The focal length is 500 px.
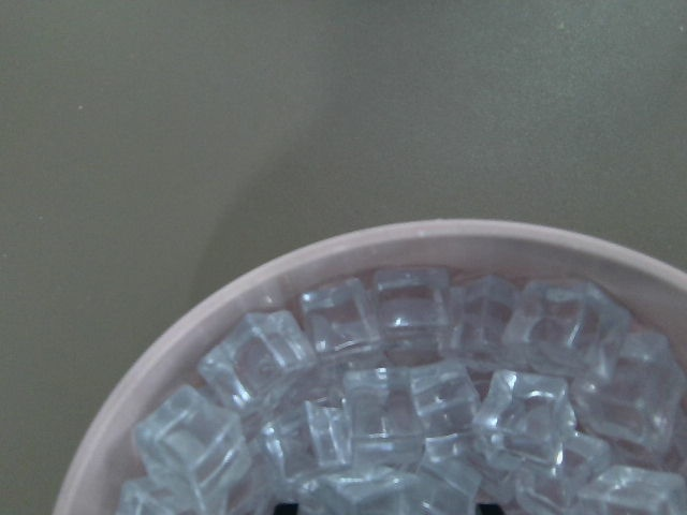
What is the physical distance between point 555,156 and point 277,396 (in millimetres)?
145

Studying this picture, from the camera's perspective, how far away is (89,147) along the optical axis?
22.4 centimetres

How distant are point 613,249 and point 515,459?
0.094 meters

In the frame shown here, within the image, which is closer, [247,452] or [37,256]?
[247,452]

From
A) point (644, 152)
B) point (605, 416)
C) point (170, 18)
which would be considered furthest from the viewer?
point (170, 18)

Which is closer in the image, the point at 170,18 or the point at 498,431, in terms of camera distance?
the point at 498,431

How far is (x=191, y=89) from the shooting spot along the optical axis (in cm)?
21.9

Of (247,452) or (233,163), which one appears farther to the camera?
(233,163)

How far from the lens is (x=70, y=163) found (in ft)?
0.739

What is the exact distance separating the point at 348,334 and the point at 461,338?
3.4 centimetres

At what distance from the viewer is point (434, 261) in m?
0.149

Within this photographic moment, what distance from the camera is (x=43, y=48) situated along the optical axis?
0.227m

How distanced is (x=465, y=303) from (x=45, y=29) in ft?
0.735

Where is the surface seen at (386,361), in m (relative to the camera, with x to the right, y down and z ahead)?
(0.013, 0.032, 0.152)

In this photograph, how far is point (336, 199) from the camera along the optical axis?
0.696 ft

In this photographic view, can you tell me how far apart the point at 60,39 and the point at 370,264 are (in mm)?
188

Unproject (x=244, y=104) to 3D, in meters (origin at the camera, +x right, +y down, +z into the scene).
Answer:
(-0.044, -0.066, 0.217)

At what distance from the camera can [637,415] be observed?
134 mm

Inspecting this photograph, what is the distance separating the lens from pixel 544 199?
0.666ft

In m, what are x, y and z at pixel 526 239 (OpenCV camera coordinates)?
(0.051, -0.005, 0.140)

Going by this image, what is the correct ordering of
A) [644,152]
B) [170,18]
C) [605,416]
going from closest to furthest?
[605,416]
[644,152]
[170,18]

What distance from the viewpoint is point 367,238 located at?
0.488 feet

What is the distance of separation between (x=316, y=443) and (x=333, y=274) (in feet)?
0.168
